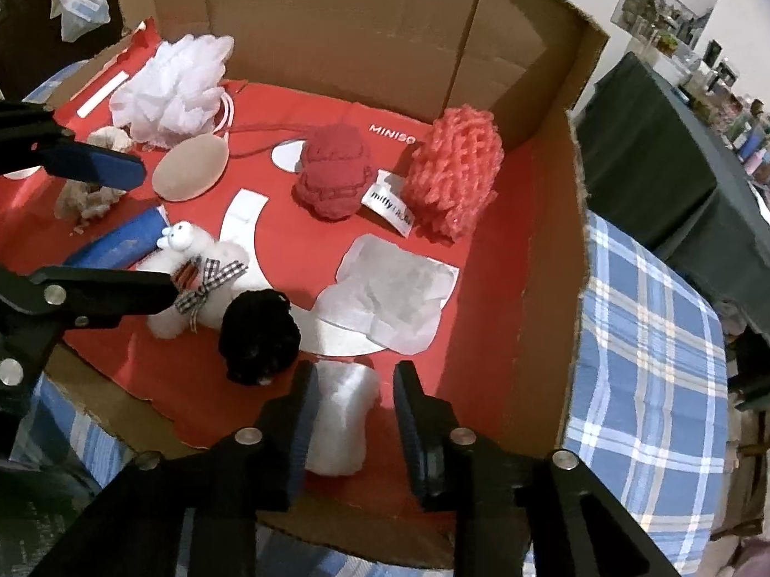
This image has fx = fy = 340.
- If the robot picked up the black fuzzy ball, which horizontal direction would it need to carry it to reach the paper tag?
- Right.
- If the open cardboard box at (345, 15) were picked up and set down at the red MINISO bag at (494, 291), which way would it have moved across the image: left or right?
- Right.
- Is the flat white pouch over 3 cm wide?
- Yes.
- If the robot picked up the red MINISO bag at (494, 291), which way would it have to carry it in the image to reach the paper tag, down or up?
- Up.
- Getting the flat white pouch to the black fuzzy ball means moving it which way on screen, right or left?
- Left.
- The direction from the black fuzzy ball to the paper tag in the image: down or up?
- Up.
- Using the flat white pouch as the anchor, which vertical direction in the image is the open cardboard box at (345, 15)? Answer up or down.
- Up.
